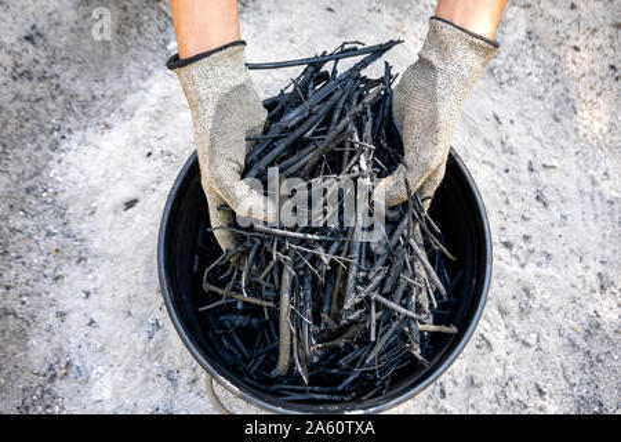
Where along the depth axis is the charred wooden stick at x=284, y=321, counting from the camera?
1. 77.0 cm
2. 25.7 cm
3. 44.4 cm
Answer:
1
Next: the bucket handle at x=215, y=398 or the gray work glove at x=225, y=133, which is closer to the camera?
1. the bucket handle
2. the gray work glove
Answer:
2
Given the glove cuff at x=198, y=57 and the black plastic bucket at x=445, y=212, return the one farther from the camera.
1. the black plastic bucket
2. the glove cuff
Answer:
1
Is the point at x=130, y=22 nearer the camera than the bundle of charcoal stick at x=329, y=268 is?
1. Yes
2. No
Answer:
2
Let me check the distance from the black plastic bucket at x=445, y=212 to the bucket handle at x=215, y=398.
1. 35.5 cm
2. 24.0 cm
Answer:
1
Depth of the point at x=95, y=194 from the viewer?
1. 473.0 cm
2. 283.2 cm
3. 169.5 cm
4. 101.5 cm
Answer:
4
